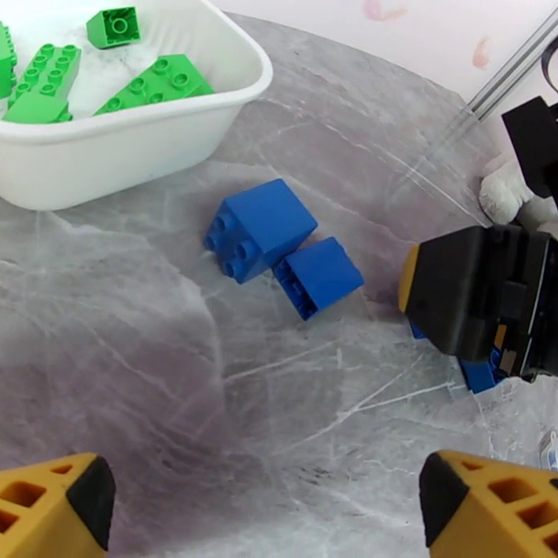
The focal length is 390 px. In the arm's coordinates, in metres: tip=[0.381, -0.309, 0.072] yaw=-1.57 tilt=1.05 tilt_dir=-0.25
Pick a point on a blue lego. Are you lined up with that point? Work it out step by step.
Blue lego: at (261, 223)
Spot straight below the gripper: (208, 479)
Error right in the image ≈ 0.008 m
Error up in the image ≈ 0.108 m
Image right, in the arm's axes = (cos(yaw), sin(yaw)) = (cos(-1.57), sin(-1.57)) = (0.001, -1.000)
Image up, in the arm's axes = (-sin(yaw), cos(yaw)) = (1.000, 0.001)
Move = error right * image right + error up * image up = 0.008 * (0.001, -1.000) + 0.108 * (1.000, 0.001) = (0.108, -0.008) m
Goal = tip + move = (0.381, -0.309) + (0.108, -0.008) = (0.489, -0.317) m
Length of the move = sqrt(0.108^2 + (-0.008)^2) = 0.108 m
Lined up (within 0.02 m)? 0.108 >= 0.02, so no
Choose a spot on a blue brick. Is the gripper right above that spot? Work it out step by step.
Blue brick: at (482, 376)
Spot straight below the gripper: (208, 479)
Error right in the image ≈ 0.171 m
Error up in the image ≈ 0.056 m
Image right, in the arm's axes = (cos(yaw), sin(yaw)) = (cos(-1.57), sin(-1.57)) = (0.001, -1.000)
Image up, in the arm's axes = (-sin(yaw), cos(yaw)) = (1.000, 0.001)
Move = error right * image right + error up * image up = 0.171 * (0.001, -1.000) + 0.056 * (1.000, 0.001) = (0.056, -0.171) m
Goal = tip + move = (0.381, -0.309) + (0.056, -0.171) = (0.437, -0.480) m
Length of the move = sqrt(0.056^2 + (-0.171)^2) = 0.180 m
Lined up (within 0.02 m)? 0.180 >= 0.02, so no
